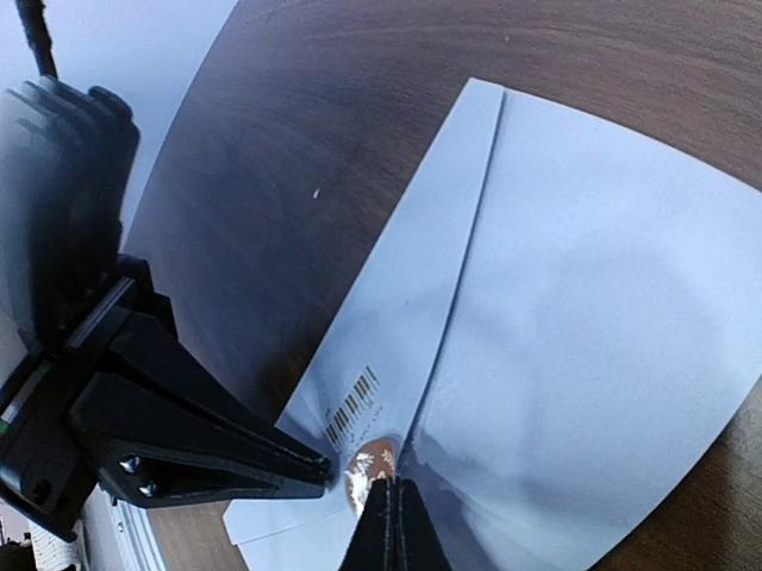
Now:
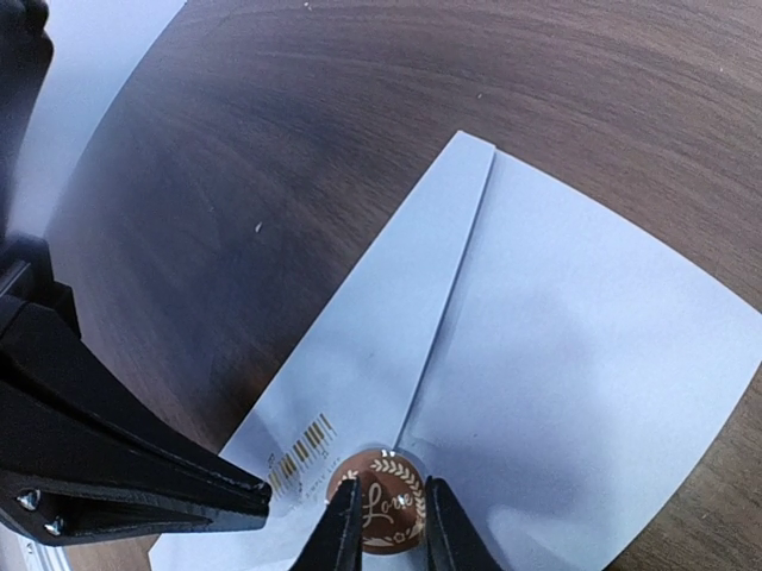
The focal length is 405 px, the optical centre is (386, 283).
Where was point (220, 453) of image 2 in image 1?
[285, 411]
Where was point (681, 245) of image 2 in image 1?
[724, 153]
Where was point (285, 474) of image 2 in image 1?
[339, 426]
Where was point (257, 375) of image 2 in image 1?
[320, 331]
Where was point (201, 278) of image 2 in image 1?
[268, 249]
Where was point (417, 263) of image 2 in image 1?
[459, 203]
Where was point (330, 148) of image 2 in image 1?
[375, 111]
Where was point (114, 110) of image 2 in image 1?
[182, 114]
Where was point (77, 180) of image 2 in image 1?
[155, 183]
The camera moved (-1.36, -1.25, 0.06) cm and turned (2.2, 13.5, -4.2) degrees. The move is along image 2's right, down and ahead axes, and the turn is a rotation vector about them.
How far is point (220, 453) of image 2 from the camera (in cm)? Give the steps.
Match in image 1: (285, 411)
Lens distortion: too large to triangulate
Estimated depth ~ 13.4 cm
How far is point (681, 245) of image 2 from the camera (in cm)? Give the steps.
Match in image 1: (724, 153)
Lens distortion: too large to triangulate
Estimated depth ~ 8.5 cm
